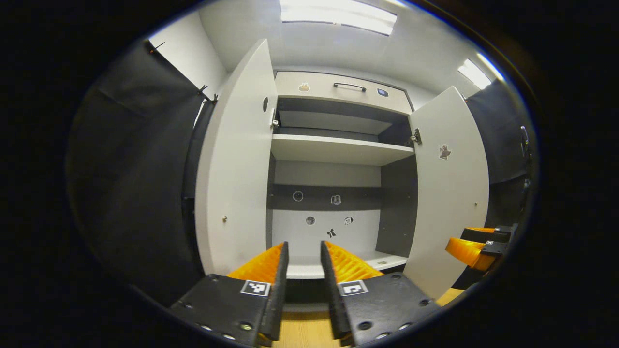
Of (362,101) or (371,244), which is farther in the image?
(371,244)

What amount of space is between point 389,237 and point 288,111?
2.298ft

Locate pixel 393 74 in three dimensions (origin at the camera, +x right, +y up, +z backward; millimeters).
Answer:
(1245, 1695, -1540)

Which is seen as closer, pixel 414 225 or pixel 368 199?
pixel 414 225

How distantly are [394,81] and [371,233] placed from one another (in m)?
2.279

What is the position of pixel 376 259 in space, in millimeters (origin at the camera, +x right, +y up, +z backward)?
(273, -377, -491)

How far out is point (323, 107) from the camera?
0.460 meters

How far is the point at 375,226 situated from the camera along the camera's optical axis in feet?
2.163

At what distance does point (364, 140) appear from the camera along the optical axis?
0.679m

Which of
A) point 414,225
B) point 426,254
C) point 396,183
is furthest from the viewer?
point 396,183

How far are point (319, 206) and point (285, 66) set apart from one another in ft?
6.831

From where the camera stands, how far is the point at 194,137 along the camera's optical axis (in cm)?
73.0

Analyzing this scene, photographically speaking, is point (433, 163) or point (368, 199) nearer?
point (433, 163)

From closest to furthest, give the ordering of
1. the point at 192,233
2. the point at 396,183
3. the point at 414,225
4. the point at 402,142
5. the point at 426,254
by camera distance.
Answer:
the point at 426,254
the point at 414,225
the point at 402,142
the point at 396,183
the point at 192,233

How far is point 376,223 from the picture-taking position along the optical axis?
2.170 feet

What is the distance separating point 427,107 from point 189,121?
1.131 meters

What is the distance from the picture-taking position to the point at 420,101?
1.541 m

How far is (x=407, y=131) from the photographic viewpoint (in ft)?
1.494

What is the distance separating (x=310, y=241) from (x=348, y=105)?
62.6 cm

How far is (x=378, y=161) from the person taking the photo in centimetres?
59.0

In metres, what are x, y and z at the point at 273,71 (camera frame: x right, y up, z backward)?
(-0.121, 0.417, -0.414)

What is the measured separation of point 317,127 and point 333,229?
512mm

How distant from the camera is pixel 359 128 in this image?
0.621m
